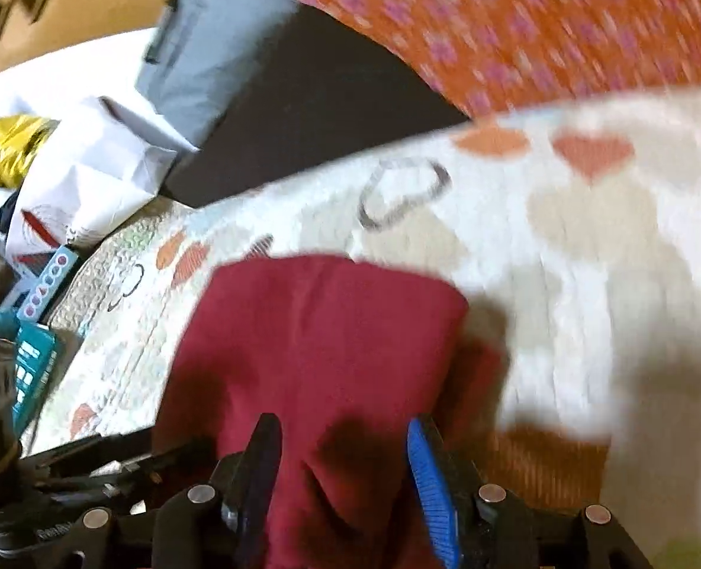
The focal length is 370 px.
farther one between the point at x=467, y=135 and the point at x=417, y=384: The point at x=467, y=135.
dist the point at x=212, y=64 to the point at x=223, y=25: 7.6cm.
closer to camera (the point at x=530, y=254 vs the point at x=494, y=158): The point at x=530, y=254.
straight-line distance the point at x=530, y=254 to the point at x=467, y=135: 21.8cm.
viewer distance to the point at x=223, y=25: 45.5cm.
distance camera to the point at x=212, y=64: 50.7cm.
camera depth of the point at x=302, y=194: 47.8cm.
